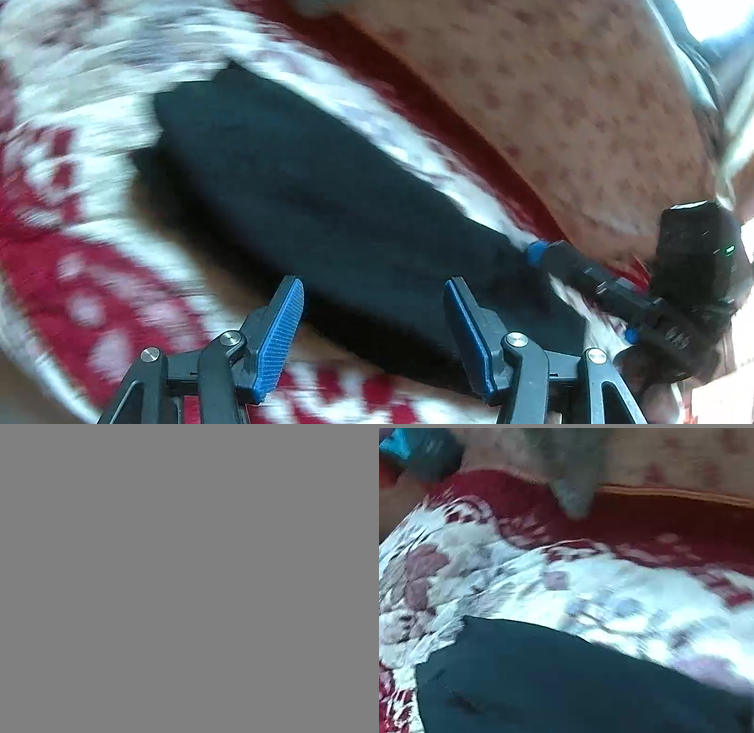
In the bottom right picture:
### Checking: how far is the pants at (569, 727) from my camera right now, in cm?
It's 19.9 centimeters away.

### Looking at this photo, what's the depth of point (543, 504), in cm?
I'd estimate 55.5 centimeters.

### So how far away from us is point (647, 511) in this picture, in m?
Its depth is about 0.407 meters.

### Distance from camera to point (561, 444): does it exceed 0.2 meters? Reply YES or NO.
YES

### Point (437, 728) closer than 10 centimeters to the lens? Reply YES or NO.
NO

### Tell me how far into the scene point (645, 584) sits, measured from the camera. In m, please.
Estimated at 0.312 meters.

